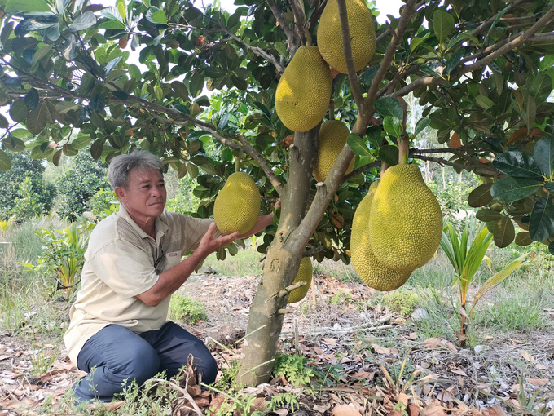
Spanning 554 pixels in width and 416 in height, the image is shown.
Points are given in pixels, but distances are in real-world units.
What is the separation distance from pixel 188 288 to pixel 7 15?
11.2 feet

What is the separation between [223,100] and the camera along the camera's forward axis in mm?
3027

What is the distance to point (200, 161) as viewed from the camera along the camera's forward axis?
1.60 meters

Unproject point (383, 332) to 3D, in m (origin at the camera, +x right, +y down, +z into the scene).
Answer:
(0.68, 0.80, 2.52)

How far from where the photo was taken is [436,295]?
2850mm

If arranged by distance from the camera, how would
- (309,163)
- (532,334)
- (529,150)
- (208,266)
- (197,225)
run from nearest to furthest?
(529,150)
(309,163)
(197,225)
(532,334)
(208,266)

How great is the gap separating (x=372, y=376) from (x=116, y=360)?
982mm

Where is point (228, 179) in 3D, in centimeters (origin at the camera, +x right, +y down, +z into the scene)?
(-18, -11, 144)

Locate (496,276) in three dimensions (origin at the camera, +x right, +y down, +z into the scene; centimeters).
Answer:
(138, 43, 246)

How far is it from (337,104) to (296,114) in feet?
1.51

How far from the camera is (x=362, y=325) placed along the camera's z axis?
2615mm

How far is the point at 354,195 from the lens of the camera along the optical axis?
59.8 inches

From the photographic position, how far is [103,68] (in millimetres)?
1248

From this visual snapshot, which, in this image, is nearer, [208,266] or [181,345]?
[181,345]

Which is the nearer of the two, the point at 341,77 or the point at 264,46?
the point at 341,77

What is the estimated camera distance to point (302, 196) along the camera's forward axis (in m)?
1.24

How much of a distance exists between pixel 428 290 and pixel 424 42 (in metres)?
3.00

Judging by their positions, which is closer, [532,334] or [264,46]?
[264,46]

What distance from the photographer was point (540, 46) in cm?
102

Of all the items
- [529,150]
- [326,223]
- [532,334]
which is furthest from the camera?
[532,334]

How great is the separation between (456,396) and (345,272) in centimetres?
273

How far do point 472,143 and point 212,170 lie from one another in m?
0.98

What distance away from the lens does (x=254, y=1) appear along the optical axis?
53.5 inches
